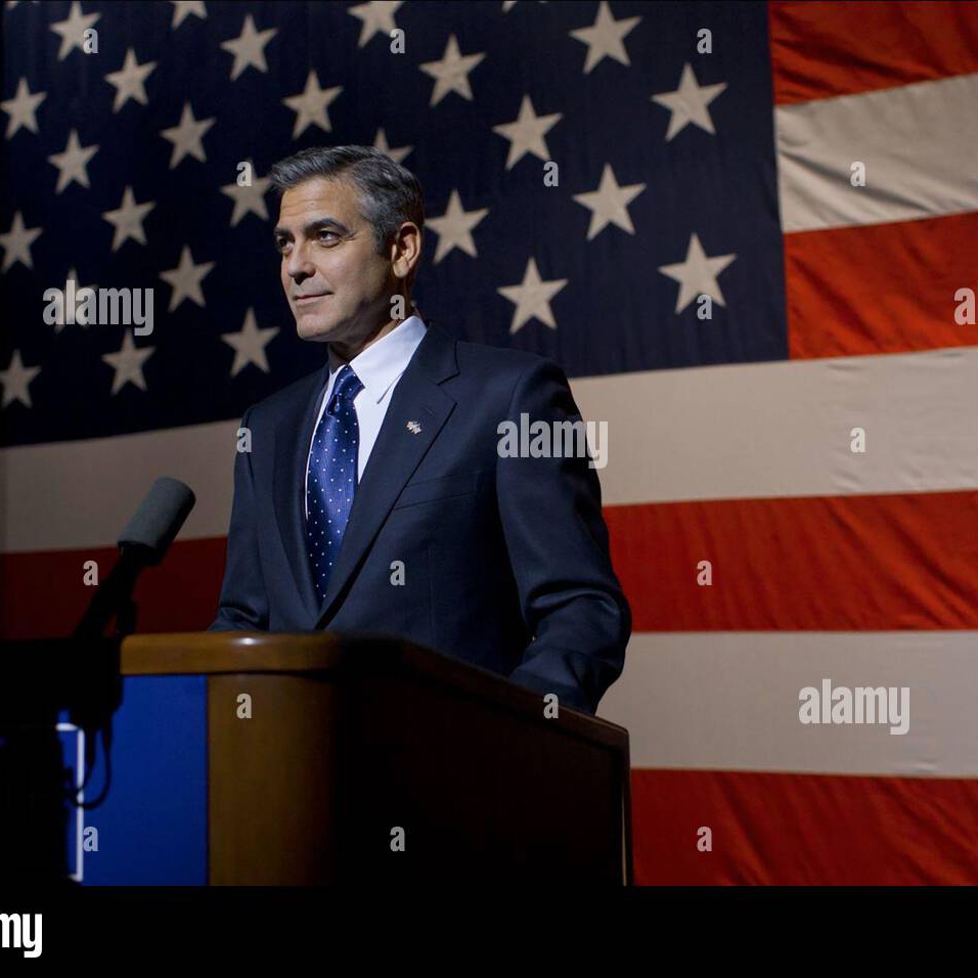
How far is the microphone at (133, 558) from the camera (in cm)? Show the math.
Opposite edges: (177, 478), (98, 639)
Actual size across the view ≈ 16.6 cm
Size in pixels = sqrt((177 - 98)^2 + (639 - 478)^2) = 179 px
Focal length ≈ 1230 px
Distance = focal length * actual size / size in pixels = 1230 * 16.6 / 179 = 114.1 cm
